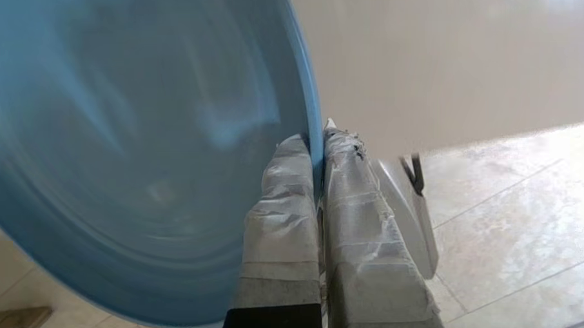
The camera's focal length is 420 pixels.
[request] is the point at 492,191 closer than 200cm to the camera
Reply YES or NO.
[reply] YES
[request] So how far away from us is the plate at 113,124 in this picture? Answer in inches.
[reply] Roughly 7.7in
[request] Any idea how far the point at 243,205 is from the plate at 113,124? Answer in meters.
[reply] Roughly 0.076m
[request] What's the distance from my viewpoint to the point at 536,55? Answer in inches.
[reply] Roughly 9.2in
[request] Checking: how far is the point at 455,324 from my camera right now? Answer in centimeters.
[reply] Roughly 132.5cm
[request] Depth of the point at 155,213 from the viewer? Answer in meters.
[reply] Roughly 0.201m
